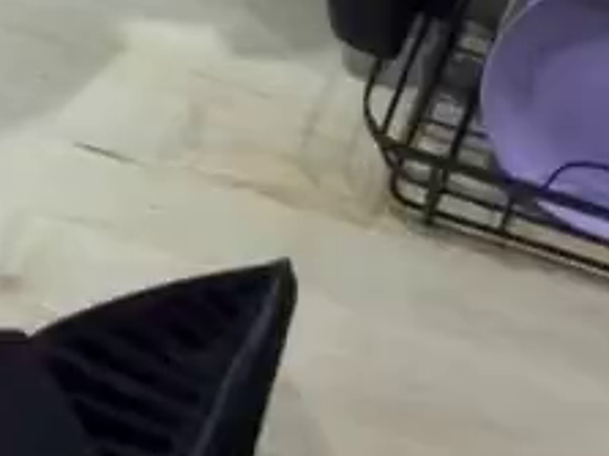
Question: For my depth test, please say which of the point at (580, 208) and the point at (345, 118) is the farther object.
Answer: the point at (345, 118)

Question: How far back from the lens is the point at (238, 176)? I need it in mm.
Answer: 560 mm

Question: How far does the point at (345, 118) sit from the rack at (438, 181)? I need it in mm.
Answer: 72 mm

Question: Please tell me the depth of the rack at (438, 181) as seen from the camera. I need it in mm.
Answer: 538 mm

